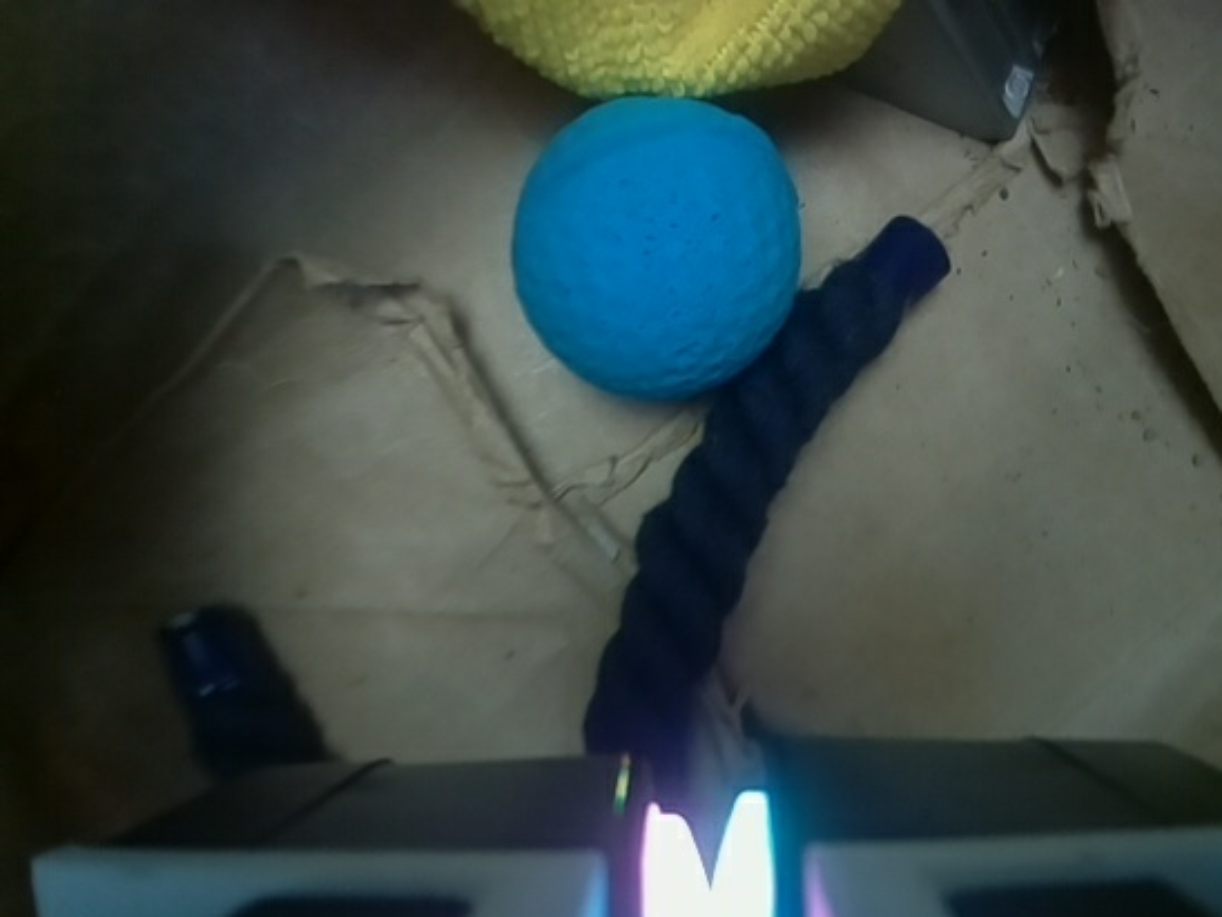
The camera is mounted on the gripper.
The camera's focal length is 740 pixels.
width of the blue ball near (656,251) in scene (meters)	0.040
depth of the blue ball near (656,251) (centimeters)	9.4
